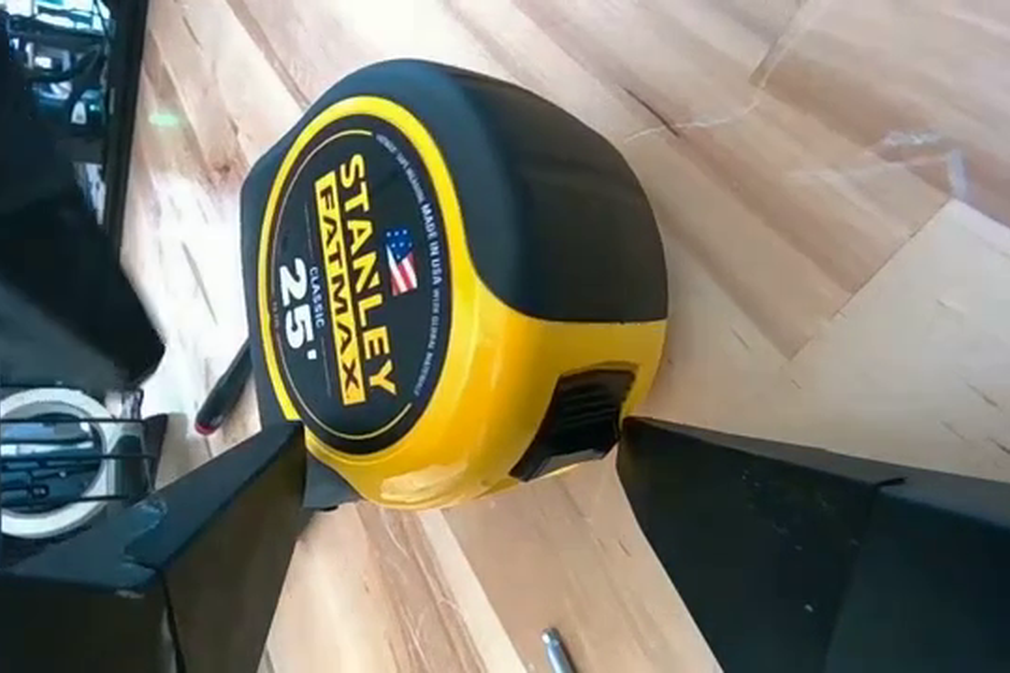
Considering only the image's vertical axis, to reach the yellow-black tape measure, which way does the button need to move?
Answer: up
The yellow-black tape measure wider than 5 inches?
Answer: no
